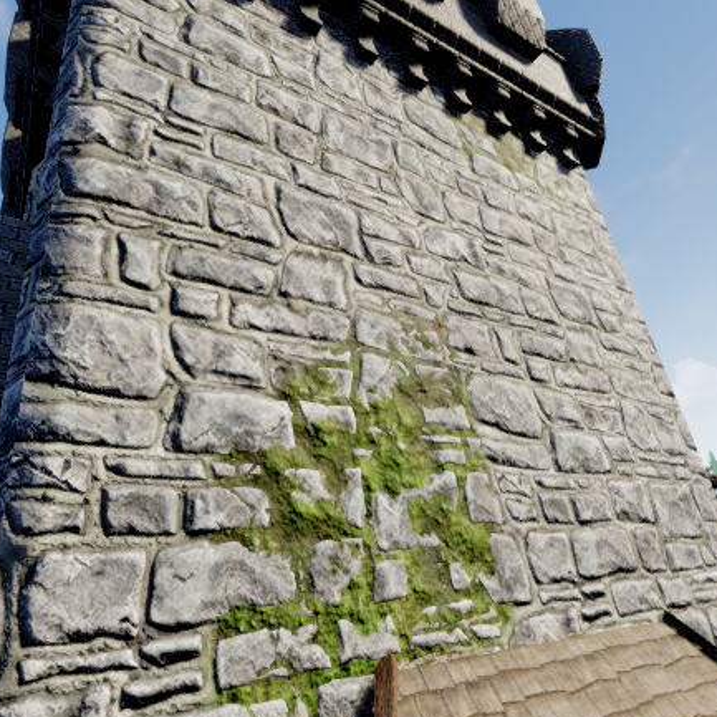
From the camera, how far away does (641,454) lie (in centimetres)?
778

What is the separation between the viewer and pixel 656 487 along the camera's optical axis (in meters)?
7.62

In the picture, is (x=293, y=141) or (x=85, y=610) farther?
(x=293, y=141)

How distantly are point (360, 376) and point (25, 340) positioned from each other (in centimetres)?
297

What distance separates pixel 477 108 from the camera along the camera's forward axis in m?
9.90

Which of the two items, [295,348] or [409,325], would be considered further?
[409,325]

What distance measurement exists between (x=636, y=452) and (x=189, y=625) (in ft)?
21.8

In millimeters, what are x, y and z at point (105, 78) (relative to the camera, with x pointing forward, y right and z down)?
(5321, -2551, -2810)

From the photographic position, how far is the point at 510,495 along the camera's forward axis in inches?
232

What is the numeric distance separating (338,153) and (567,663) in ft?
20.8

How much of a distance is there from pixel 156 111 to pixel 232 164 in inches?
35.5

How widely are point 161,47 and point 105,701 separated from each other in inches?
248

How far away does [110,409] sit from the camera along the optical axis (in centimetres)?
393

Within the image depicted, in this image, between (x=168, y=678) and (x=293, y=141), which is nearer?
(x=168, y=678)

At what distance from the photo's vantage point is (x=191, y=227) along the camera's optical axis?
510cm

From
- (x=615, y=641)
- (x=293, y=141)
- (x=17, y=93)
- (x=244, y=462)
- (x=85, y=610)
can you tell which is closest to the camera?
(x=85, y=610)

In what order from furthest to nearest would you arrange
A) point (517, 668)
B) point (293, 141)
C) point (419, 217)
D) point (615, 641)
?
1. point (419, 217)
2. point (293, 141)
3. point (615, 641)
4. point (517, 668)

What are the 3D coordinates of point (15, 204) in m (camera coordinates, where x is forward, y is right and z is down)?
(11.55, -7.56, -3.39)

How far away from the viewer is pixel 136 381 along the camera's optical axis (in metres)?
4.14

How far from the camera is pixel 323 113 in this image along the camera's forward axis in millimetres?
7146

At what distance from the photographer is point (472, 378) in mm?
6434

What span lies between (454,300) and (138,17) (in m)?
4.93

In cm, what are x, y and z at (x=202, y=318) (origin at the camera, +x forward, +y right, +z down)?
(472, -140, -35)
